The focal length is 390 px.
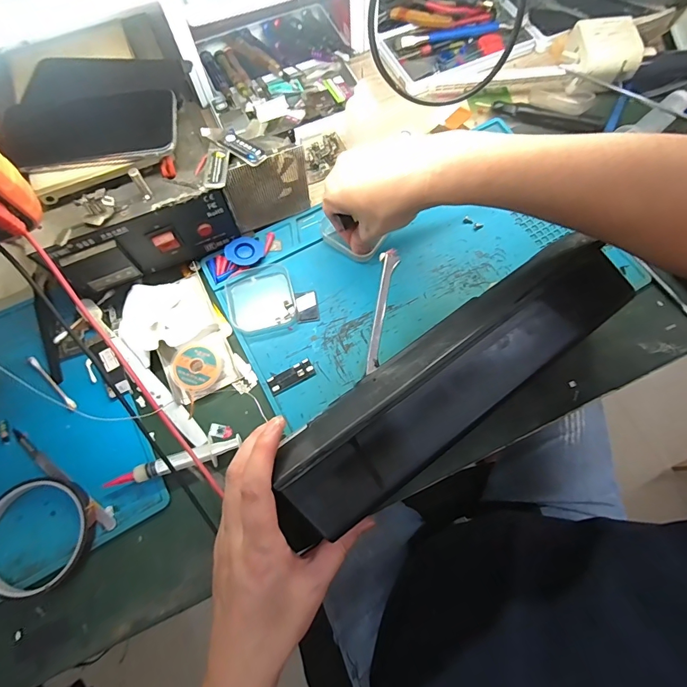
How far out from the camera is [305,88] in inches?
19.50

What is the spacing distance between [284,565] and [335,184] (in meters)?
0.284

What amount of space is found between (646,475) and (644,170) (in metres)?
1.123

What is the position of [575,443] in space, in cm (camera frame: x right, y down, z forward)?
(34.0, 14.6, 57.4)

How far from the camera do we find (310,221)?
16.47 inches

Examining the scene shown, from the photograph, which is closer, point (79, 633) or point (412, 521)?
point (79, 633)

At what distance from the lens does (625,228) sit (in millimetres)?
249

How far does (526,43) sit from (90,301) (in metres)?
0.601

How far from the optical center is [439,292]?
0.388 metres

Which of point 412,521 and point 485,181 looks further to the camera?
point 412,521

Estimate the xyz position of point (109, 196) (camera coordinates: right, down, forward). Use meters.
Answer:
(-0.195, -0.122, 0.327)

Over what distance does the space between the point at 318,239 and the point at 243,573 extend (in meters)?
0.304

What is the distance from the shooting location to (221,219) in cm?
37.0

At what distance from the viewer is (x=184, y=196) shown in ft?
1.086

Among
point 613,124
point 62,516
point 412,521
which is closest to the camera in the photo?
point 62,516

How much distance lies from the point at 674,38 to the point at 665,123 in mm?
148

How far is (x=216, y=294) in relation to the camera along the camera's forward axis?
0.389 m

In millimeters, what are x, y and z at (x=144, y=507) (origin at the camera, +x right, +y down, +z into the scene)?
(-164, 135, 324)

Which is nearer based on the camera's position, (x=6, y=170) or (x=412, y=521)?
(x=6, y=170)

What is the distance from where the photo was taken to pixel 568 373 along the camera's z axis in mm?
352

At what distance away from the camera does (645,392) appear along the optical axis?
3.358 ft

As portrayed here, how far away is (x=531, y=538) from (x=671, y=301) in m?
0.263

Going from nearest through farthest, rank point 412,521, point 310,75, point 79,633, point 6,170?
1. point 6,170
2. point 79,633
3. point 310,75
4. point 412,521
